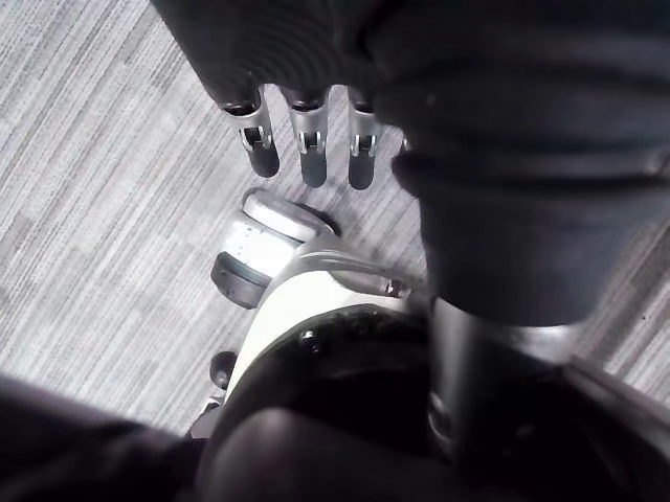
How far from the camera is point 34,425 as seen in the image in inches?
1.92

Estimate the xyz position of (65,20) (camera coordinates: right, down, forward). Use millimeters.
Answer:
(-476, -411, 530)

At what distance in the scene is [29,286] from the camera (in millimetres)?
590

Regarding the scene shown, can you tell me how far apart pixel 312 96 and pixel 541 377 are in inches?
4.89

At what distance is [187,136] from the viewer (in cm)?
57.9

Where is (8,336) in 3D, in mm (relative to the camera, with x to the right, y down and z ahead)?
(-640, 144, 598)

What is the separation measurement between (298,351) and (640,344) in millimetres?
841

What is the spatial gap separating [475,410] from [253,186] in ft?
1.93

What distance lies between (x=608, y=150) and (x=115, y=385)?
2.650ft

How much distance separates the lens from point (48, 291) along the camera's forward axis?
23.38 inches

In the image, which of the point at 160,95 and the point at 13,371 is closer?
the point at 160,95

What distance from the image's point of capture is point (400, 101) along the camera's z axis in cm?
6.2

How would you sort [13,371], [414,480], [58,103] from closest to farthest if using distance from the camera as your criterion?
[414,480] → [58,103] → [13,371]

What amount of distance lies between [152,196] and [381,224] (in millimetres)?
436

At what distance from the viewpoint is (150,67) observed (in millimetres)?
556

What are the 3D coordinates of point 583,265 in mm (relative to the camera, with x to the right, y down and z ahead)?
(47, 1, 62)

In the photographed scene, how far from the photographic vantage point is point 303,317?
145 mm

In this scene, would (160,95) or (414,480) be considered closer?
(414,480)

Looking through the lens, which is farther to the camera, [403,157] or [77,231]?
[77,231]

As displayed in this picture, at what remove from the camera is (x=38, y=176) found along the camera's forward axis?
0.57 metres

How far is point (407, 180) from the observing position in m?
0.07

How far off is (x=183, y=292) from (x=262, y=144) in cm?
54.1

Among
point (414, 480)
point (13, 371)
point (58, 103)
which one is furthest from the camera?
point (13, 371)
